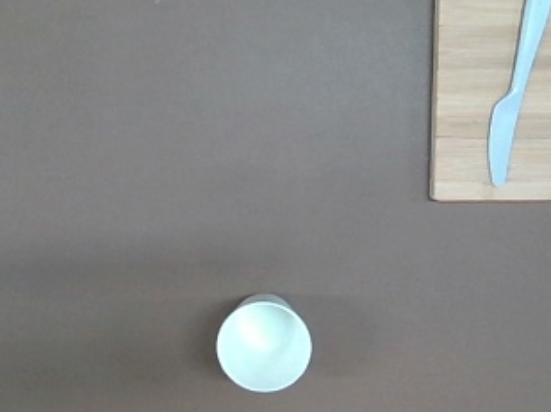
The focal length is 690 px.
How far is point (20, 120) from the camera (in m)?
0.60
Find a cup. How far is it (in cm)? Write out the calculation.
Location: (263, 337)
Endpoints: (230, 313), (297, 379)
Size in pixels = √((297 - 230)² + (379 - 313)²) = 94 px
Real size ≈ 7.7 cm
Distance = focal length · real size / size in pixels = 690 · 7.7 / 94 = 56.5 cm
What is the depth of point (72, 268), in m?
0.63
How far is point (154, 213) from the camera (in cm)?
61.9
